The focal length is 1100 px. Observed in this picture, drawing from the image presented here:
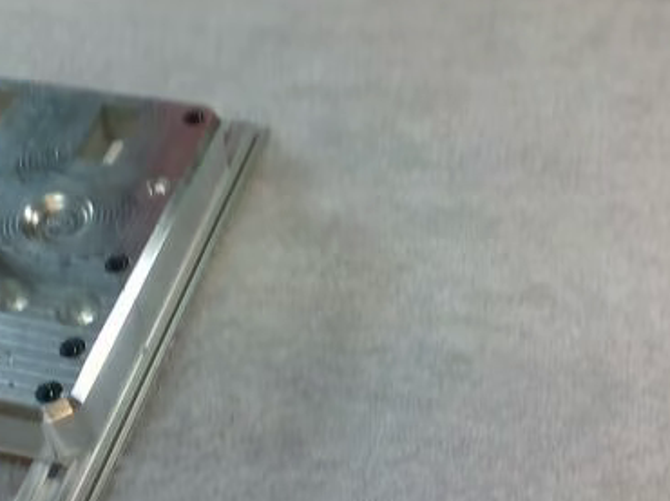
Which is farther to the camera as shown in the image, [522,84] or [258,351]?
[522,84]

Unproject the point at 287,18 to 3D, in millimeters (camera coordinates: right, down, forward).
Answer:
(-28, -136, 653)

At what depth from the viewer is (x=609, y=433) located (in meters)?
0.453

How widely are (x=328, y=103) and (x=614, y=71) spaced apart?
15.3 cm

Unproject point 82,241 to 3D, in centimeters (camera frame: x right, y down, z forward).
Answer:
(-10.8, -0.4, 46.9)

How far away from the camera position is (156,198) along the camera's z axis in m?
0.486

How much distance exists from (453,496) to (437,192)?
0.171 meters

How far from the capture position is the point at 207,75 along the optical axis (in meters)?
0.622

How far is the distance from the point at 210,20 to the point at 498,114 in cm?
18.5

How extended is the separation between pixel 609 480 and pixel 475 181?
0.175 meters

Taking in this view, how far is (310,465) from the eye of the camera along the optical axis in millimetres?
449

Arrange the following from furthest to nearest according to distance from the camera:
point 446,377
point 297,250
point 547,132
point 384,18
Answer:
1. point 384,18
2. point 547,132
3. point 297,250
4. point 446,377

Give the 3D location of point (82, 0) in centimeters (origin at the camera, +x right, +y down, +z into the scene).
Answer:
(-15.4, -15.3, 67.6)

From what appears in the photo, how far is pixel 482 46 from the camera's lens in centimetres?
62.6

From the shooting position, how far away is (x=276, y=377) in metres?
0.481

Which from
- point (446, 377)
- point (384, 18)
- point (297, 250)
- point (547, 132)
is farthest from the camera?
point (384, 18)

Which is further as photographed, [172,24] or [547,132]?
[172,24]

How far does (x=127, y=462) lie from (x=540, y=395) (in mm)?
175

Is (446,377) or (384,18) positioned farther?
(384,18)

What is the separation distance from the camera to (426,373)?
1.565 feet

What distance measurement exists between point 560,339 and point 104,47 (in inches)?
12.69

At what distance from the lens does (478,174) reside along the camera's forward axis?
558 mm

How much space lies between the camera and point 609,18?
635mm
